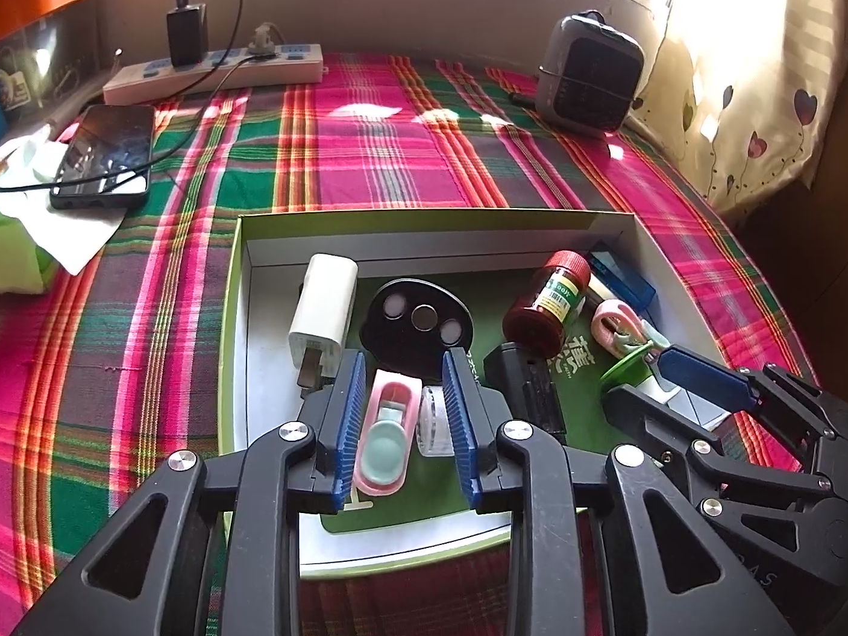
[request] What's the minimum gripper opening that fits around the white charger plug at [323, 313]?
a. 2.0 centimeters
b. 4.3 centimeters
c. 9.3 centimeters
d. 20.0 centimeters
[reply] a
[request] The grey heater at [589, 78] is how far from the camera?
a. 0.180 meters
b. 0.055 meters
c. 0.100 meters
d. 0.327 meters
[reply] d
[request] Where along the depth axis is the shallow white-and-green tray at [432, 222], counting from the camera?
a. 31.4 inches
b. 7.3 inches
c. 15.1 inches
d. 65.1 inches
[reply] b
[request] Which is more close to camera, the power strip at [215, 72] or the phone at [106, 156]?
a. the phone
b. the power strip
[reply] a
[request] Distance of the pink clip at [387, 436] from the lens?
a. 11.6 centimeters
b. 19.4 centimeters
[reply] a
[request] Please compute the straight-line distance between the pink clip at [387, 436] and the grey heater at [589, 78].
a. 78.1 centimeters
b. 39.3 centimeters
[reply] b
